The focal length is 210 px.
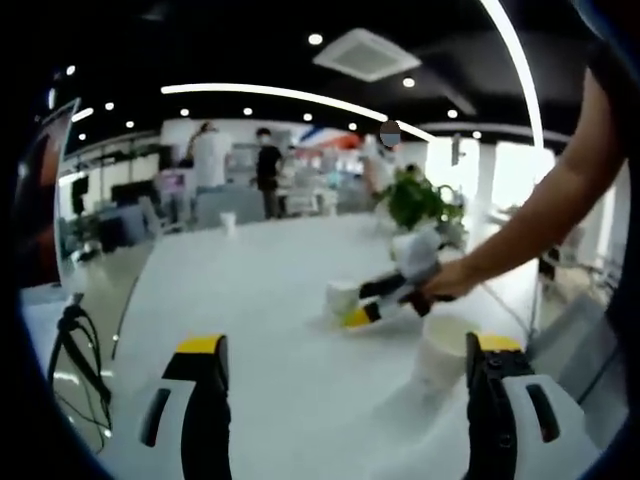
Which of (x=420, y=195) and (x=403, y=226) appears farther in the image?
(x=403, y=226)

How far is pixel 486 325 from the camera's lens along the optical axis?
1.169ft

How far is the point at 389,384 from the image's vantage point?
9.67 inches

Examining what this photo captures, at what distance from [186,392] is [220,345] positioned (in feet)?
0.74

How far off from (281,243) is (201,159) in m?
1.89

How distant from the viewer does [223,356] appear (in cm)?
8.6

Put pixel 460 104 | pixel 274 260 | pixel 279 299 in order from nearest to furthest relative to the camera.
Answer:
pixel 279 299, pixel 274 260, pixel 460 104

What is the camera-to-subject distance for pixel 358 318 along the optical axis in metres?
0.33

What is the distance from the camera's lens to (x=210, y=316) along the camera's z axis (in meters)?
0.34

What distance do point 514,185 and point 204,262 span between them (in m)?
5.62

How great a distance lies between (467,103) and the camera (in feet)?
9.62

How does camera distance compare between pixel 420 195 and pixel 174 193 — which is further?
pixel 174 193

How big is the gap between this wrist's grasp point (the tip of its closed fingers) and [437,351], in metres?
0.12

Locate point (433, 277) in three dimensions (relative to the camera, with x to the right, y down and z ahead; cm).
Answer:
(14.9, 5.1, 32.4)

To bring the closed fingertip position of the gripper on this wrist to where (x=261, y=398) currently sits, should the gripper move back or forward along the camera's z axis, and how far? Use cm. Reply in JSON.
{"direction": "forward", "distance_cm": 8.2}

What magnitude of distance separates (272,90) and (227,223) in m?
3.36

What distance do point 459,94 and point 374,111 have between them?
2.07m

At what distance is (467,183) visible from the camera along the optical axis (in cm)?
460.2

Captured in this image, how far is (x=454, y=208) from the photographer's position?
2.766ft

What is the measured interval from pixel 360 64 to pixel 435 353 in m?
2.88

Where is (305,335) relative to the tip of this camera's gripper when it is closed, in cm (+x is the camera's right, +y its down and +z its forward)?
(-6.0, 10.1, 21.4)

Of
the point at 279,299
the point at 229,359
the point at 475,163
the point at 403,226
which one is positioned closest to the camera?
the point at 229,359

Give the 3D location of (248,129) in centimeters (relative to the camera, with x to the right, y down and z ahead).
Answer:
(-218.6, -272.9, 409.9)

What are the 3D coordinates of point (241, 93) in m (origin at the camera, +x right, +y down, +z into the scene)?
(-2.307, -3.505, 3.554)

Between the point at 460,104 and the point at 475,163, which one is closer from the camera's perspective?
the point at 460,104

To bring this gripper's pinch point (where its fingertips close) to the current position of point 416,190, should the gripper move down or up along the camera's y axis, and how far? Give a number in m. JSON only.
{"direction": "up", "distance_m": 0.279}

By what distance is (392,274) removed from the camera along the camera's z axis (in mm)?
395
